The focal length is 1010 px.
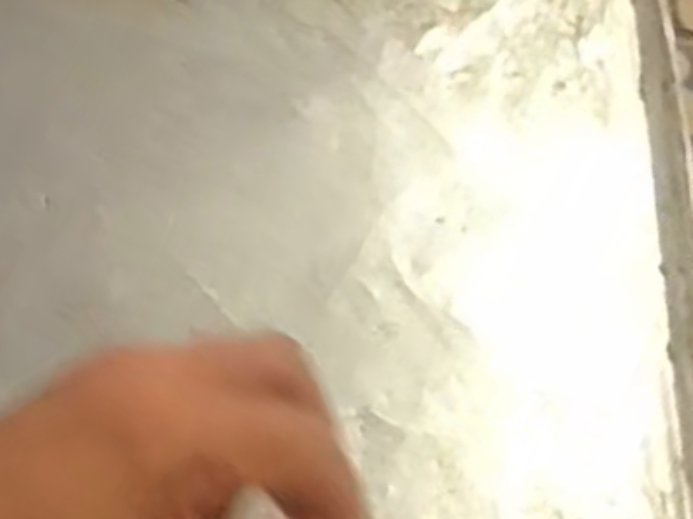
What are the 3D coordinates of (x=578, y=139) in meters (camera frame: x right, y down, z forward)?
(0.085, -0.049, 0.442)

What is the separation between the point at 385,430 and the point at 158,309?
9.1 cm

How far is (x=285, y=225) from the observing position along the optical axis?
411 millimetres

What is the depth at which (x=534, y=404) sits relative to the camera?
0.396 m

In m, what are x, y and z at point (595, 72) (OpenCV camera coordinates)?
(0.094, -0.077, 0.452)

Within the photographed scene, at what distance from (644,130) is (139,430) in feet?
0.879

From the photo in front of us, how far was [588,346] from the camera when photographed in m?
0.407

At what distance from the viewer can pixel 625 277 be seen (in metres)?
0.418

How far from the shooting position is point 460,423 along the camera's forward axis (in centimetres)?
39.0

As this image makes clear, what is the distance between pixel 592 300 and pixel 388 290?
7.1cm

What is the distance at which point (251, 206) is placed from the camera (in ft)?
1.349

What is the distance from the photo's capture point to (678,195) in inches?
17.04

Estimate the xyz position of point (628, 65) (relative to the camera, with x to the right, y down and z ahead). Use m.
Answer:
(0.106, -0.079, 0.451)

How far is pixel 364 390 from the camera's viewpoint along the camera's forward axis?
39.0cm

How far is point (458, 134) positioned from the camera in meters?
0.441
